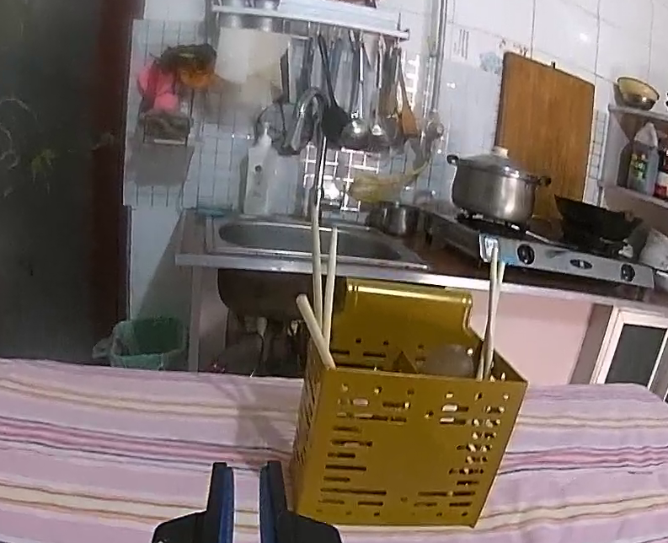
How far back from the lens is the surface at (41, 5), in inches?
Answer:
Around 51.4 inches.
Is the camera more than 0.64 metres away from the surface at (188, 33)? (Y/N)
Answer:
Y.
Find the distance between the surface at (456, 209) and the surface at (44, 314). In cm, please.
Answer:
Around 139.9 centimetres.
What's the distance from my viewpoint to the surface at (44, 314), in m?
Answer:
Around 1.572 metres.
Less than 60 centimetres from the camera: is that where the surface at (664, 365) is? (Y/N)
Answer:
N.
